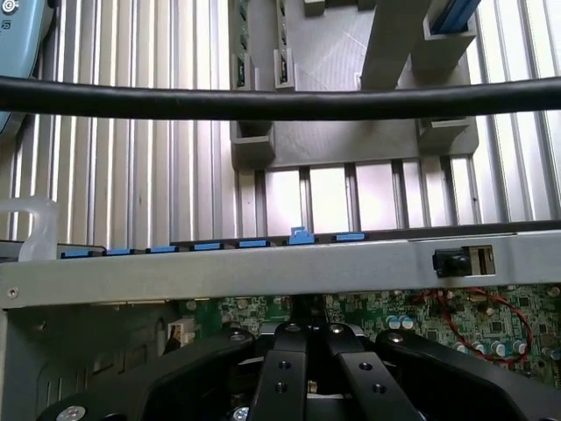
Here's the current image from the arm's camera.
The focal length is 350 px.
Question: depth from camera for the green motherboard @ [394, 310]
(in inches) Round it.
Answer: 10 inches

Question: From the camera, how far is point [141, 397] (inches)? Round it.
Answer: 3 inches

Question: What's the camera's distance to point [423, 277] (inches)? Round it.
Answer: 5 inches

Question: Can you tell how far point [369, 167] is from the camera (inches)? Round it.
Answer: 12 inches

Question: How long would a straight line from the green motherboard @ [394, 310] to point [509, 146] be (inches)? Round it.
Answer: 7 inches

Question: Could you check if point [509, 146] is closer to the camera than 6.5 inches? Yes or no?
Answer: No

